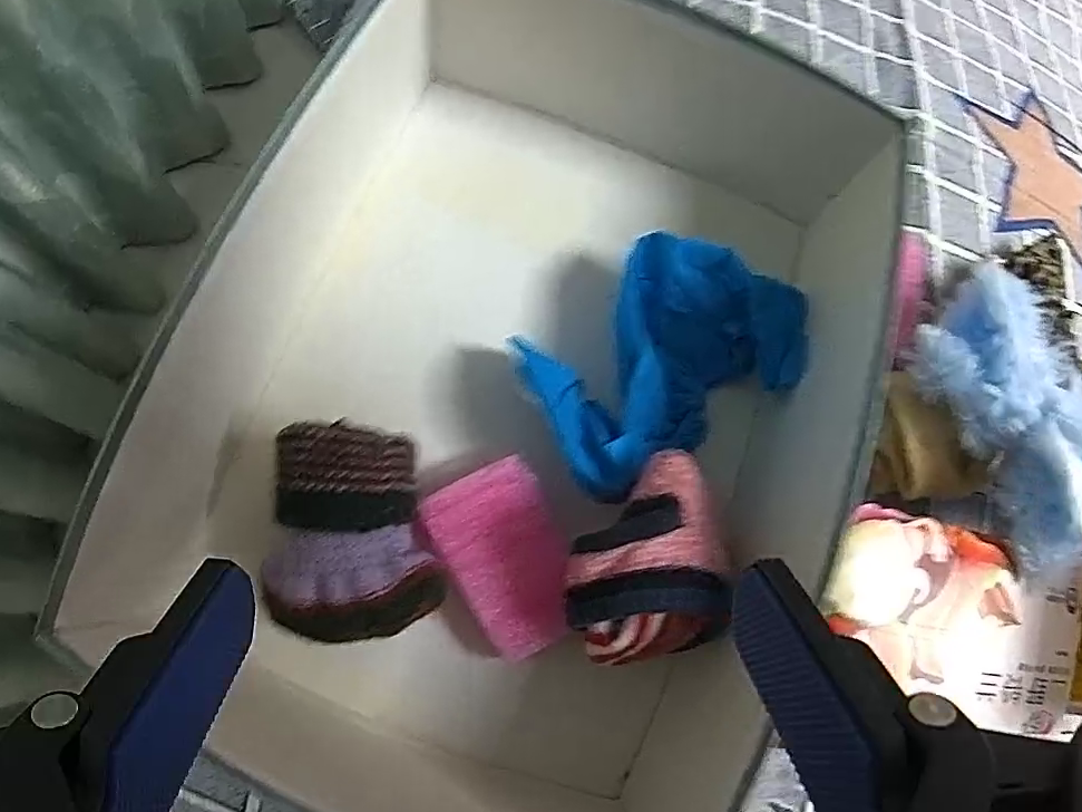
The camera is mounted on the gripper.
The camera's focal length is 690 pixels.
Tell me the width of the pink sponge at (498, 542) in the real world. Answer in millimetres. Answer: Around 41 mm.
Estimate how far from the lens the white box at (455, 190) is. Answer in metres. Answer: Around 0.295 m.
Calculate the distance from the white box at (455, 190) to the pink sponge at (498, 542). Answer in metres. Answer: Around 0.154 m.
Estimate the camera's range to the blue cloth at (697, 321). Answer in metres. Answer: Around 0.255 m.
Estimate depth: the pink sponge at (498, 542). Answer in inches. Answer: Around 9.4 in.
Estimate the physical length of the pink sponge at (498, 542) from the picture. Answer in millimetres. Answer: Around 68 mm.
